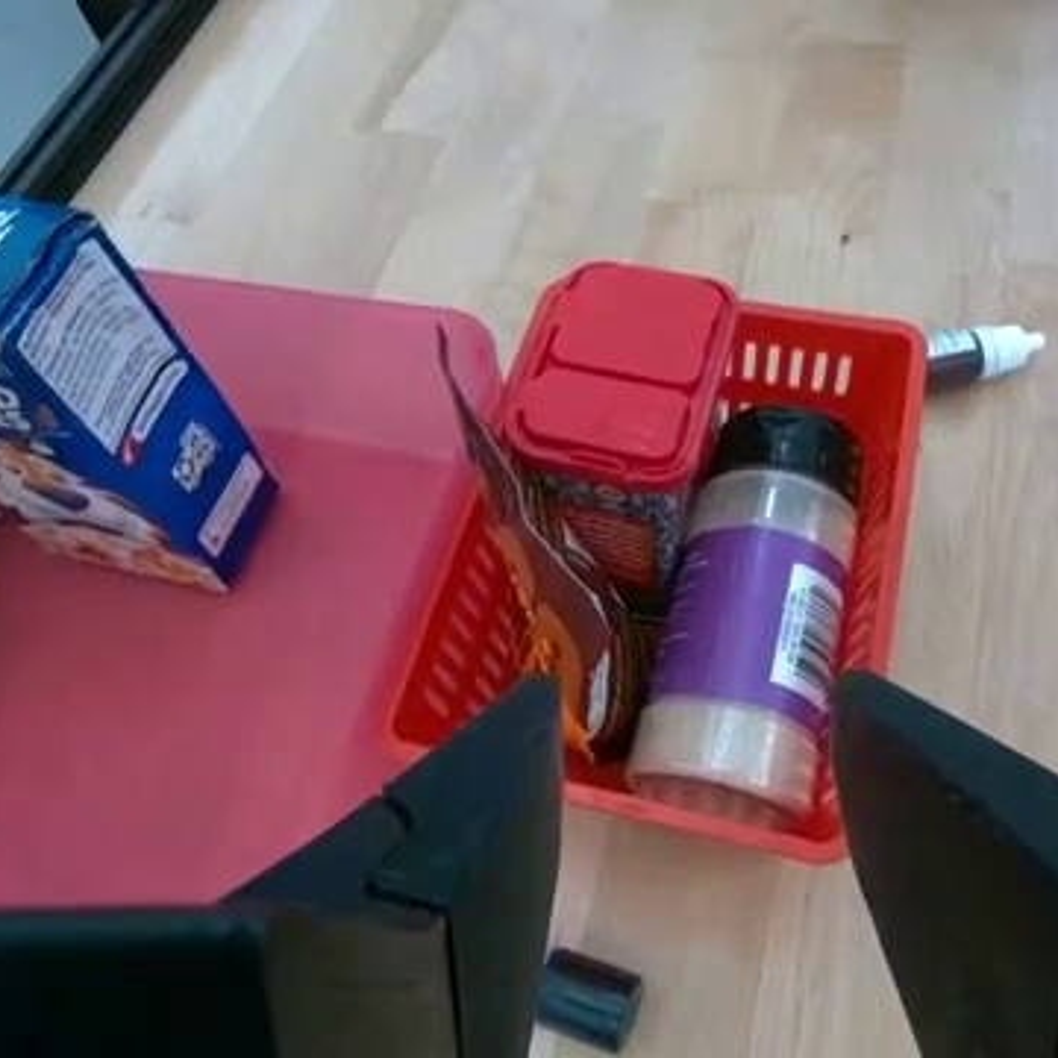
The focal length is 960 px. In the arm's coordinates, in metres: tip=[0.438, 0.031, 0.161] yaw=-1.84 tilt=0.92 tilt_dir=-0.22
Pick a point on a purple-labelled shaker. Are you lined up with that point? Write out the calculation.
Purple-labelled shaker: at (742, 601)
Spot straight below the gripper: (684, 953)
Offset right in the image ≈ 0.018 m
Offset up in the image ≈ 0.074 m
Image right, in the arm's axes = (cos(yaw), sin(yaw)) = (cos(-1.84), sin(-1.84)) = (-0.266, -0.964)
Image up, in the arm's axes = (-sin(yaw), cos(yaw)) = (0.964, -0.266)
Move = offset right × image right + offset up × image up = 0.018 × (-0.266, -0.964) + 0.074 × (0.964, -0.266) = (0.067, -0.037) m
Target = tip + move = (0.438, 0.031) + (0.067, -0.037) = (0.505, -0.006) m
Length of the move = √(0.067² + (-0.037)²) = 0.077 m
Lined up (within 0.02 m)? 0.077 ≥ 0.02, so no
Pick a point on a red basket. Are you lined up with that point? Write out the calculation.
Red basket: at (883, 371)
Spot straight below the gripper: (684, 953)
Offset right in the image ≈ 0.064 m
Offset up in the image ≈ 0.146 m
Image right, in the arm's axes = (cos(yaw), sin(yaw)) = (cos(-1.84), sin(-1.84)) = (-0.266, -0.964)
Image up, in the arm's axes = (-sin(yaw), cos(yaw)) = (0.964, -0.266)
Move = offset right × image right + offset up × image up = 0.064 × (-0.266, -0.964) + 0.146 × (0.964, -0.266) = (0.124, -0.101) m
Target = tip + move = (0.438, 0.031) + (0.124, -0.101) = (0.562, -0.070) m
Length of the move = √(0.124² + (-0.101)²) = 0.160 m
Lined up (within 0.02 m)? 0.160 ≥ 0.02, so no
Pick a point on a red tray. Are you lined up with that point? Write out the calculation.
Red tray: at (213, 677)
Spot straight below the gripper: (684, 953)
Offset right in the image ≈ -0.144 m
Offset up in the image ≈ 0.083 m
Image right, in the arm's axes = (cos(yaw), sin(yaw)) = (cos(-1.84), sin(-1.84)) = (-0.266, -0.964)
Image up, in the arm's axes = (-sin(yaw), cos(yaw)) = (0.964, -0.266)
Move = offset right × image right + offset up × image up = -0.144 × (-0.266, -0.964) + 0.083 × (0.964, -0.266) = (0.118, 0.117) m
Target = tip + move = (0.438, 0.031) + (0.118, 0.117) = (0.556, 0.148) m
Length of the move = √(0.118² + 0.117²) = 0.166 m
Lined up (within 0.02 m)? 0.166 ≥ 0.02, so no
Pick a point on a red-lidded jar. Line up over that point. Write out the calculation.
Red-lidded jar: at (609, 383)
Spot straight below the gripper: (684, 953)
Offset right in the image ≈ -0.012 m
Offset up in the image ≈ 0.116 m
Image right, in the arm's axes = (cos(yaw), sin(yaw)) = (cos(-1.84), sin(-1.84)) = (-0.266, -0.964)
Image up, in the arm's axes = (-sin(yaw), cos(yaw)) = (0.964, -0.266)
Move = offset right × image right + offset up × image up = -0.012 × (-0.266, -0.964) + 0.116 × (0.964, -0.266) = (0.115, -0.019) m
Target = tip + move = (0.438, 0.031) + (0.115, -0.019) = (0.553, 0.012) m
Length of the move = √(0.115² + (-0.019)²) = 0.117 m
Lined up to begin with (within 0.02 m)? 0.117 ≥ 0.02, so no
